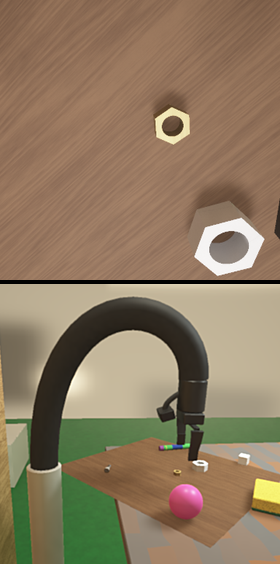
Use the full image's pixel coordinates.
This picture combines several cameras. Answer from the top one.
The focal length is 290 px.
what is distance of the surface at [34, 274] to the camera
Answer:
Depth: 20.5 cm.
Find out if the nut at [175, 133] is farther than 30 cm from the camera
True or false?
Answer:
false
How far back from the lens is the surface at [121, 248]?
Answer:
I'd estimate 20.3 cm.
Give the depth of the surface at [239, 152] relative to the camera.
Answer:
The surface at [239, 152] sits about 18.6 cm away.
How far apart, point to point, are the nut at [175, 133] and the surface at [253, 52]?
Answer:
~6.3 cm
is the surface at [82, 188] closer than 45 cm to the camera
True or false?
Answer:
true
